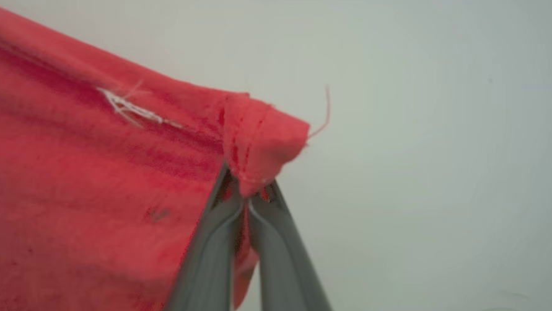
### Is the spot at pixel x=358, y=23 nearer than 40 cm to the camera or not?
Yep.

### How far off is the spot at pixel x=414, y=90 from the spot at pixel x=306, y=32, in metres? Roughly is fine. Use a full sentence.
The distance of the spot at pixel x=306, y=32 from the spot at pixel x=414, y=90 is about 0.11 m.

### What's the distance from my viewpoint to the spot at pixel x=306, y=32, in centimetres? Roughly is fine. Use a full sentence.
The distance from the camera to the spot at pixel x=306, y=32 is 26 cm.

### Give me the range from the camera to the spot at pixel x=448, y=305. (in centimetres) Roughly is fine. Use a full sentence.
The camera sees the spot at pixel x=448, y=305 at a depth of 36 cm.

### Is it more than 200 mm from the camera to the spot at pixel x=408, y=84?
Yep.

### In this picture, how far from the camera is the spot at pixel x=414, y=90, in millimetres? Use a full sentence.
The distance between the lens and the spot at pixel x=414, y=90 is 278 mm.

